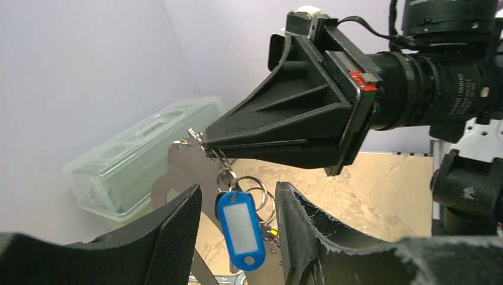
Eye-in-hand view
Please report the distance between the lens and the blue key tag at pixel (240, 228). Measure in millimetres.
133
